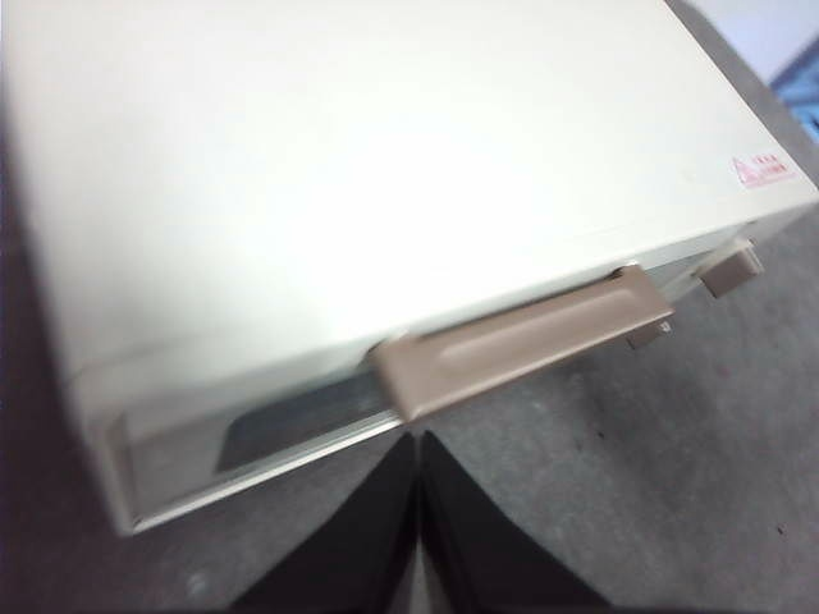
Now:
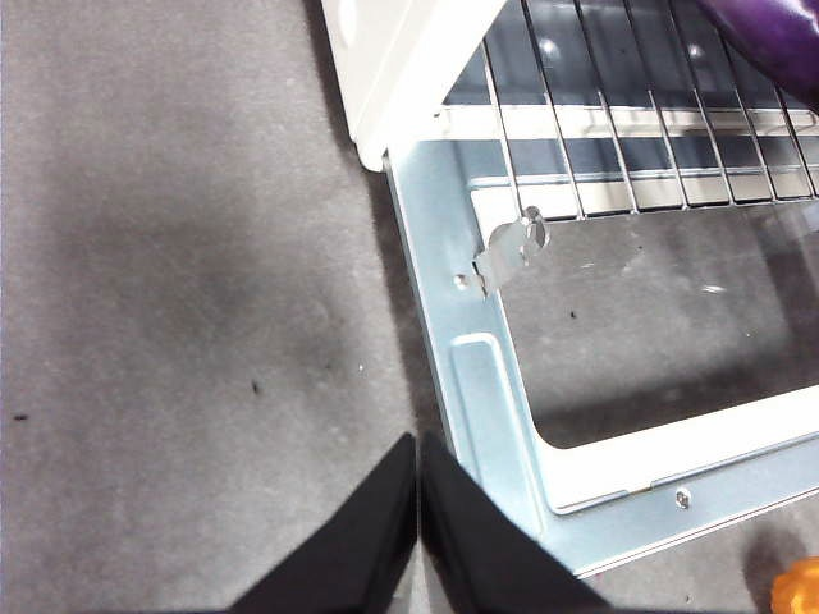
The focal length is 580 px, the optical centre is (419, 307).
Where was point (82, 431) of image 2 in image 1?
out of view
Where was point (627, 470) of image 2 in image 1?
out of view
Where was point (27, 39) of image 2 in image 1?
out of view
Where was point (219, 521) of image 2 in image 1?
out of view
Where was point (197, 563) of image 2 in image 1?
out of view
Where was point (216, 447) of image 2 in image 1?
out of view
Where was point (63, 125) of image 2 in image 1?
out of view
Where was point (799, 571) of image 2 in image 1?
out of view
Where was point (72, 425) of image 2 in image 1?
out of view
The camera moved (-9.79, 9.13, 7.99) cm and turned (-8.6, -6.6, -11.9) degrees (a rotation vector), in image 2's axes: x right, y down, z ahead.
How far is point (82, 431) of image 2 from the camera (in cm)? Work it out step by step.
In image 1: out of view, so can't triangulate
Depth ≈ 19.5 cm
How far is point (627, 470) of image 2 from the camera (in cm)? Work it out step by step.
In image 1: out of view, so can't triangulate
Depth ≈ 21.4 cm
